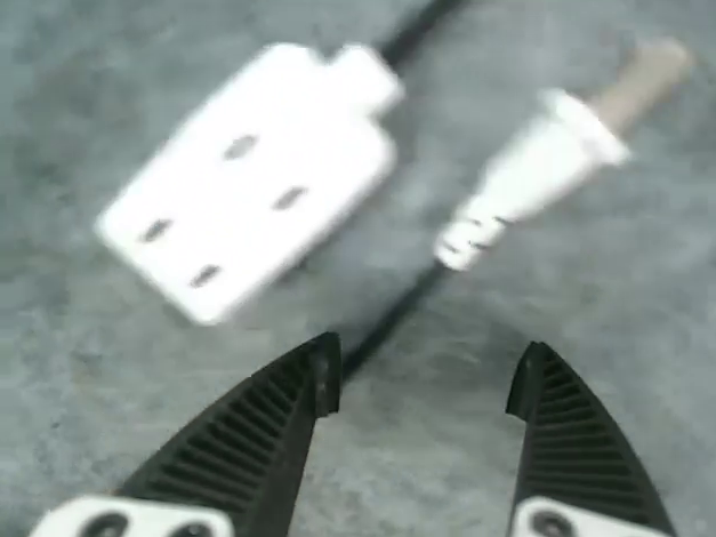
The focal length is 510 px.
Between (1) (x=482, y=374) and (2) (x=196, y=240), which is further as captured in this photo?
(1) (x=482, y=374)

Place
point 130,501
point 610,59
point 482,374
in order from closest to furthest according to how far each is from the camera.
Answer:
point 130,501 → point 610,59 → point 482,374

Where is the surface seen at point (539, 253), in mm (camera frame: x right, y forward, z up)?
(40, 114, 3)

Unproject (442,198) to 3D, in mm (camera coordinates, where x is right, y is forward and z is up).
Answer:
(18, 110, 15)

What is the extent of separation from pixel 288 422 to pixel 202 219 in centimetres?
4.0

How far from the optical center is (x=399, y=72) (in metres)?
0.101

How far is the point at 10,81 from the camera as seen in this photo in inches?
4.06

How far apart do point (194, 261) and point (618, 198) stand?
8.8 cm

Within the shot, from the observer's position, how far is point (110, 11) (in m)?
0.098

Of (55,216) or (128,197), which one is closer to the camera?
(128,197)

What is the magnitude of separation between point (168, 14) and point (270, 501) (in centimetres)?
8.9

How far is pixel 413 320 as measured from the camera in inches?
4.73

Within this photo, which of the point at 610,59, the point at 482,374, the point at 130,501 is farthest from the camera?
the point at 482,374

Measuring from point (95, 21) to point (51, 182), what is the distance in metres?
0.034

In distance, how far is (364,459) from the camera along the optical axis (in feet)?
0.442

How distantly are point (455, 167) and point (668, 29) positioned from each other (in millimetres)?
48

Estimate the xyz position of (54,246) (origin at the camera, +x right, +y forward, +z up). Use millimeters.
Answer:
(-67, 116, 5)

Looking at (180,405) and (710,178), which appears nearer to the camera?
(710,178)

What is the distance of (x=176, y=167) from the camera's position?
0.089 m

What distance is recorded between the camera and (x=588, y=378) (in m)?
0.125

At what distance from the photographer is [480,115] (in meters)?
0.104

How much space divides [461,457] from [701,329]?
0.216 ft

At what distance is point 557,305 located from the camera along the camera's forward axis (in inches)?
4.65
